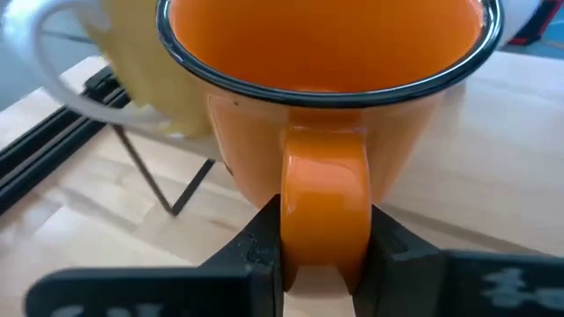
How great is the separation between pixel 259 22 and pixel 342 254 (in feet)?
0.389

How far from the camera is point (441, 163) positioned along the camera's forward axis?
0.352 metres

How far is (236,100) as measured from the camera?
0.079 metres

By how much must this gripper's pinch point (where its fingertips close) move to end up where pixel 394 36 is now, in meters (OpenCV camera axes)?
(0.040, -0.073, 0.018)

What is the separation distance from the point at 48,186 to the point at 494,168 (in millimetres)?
554

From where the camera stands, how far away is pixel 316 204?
70 millimetres

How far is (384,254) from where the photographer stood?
6.2 centimetres

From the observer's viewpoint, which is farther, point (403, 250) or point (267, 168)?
point (267, 168)

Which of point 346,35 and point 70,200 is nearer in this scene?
point 346,35

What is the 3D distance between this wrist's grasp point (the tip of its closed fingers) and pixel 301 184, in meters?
0.039

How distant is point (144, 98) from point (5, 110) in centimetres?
46.5

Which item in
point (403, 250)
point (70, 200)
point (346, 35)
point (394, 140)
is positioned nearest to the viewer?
point (403, 250)

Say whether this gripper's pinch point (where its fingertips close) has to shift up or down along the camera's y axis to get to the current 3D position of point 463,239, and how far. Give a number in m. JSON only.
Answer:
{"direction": "down", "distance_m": 0.065}

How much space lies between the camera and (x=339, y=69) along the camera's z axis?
6.07 inches

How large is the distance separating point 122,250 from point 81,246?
0.047 metres

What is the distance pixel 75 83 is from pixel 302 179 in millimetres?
582

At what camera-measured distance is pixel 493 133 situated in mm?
375

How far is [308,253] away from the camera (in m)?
0.071

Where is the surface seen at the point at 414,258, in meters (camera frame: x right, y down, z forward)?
(0.025, 0.019, 0.053)

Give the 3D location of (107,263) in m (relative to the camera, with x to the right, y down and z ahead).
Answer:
(-0.180, 0.109, 0.290)

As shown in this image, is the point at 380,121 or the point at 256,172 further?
the point at 256,172

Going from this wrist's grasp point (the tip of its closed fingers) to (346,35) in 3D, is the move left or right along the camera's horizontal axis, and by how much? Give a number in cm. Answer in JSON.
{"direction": "right", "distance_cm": 2.2}

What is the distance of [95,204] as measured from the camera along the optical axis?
337mm

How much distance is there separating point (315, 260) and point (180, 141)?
144mm

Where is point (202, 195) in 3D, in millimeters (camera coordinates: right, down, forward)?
(-96, 46, 342)

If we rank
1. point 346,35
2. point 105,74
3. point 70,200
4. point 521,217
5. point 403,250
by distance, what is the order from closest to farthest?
1. point 403,250
2. point 346,35
3. point 105,74
4. point 521,217
5. point 70,200

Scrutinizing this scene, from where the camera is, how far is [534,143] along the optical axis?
358 mm
